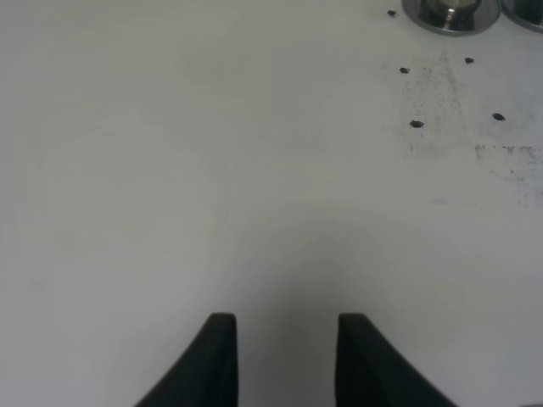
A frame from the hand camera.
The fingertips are 0.18 m off the table.
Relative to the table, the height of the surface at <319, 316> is 0.00 m.
